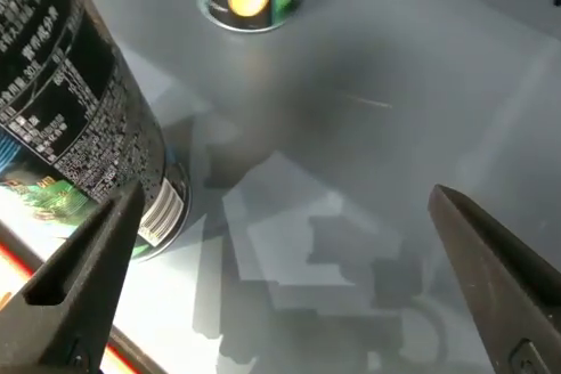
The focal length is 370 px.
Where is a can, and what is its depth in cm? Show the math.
Pixel: (245, 16)
Opposite edges: (206, 16), (289, 16)
Apparent span = 289 − 206 = 83 px
True span ≈ 5.4 cm
Distance = focal length × true span / apparent span = 370 × 5.4 / 83 = 24.1 cm
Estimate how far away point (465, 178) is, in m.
0.20
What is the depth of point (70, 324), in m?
0.07
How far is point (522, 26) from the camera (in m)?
0.22
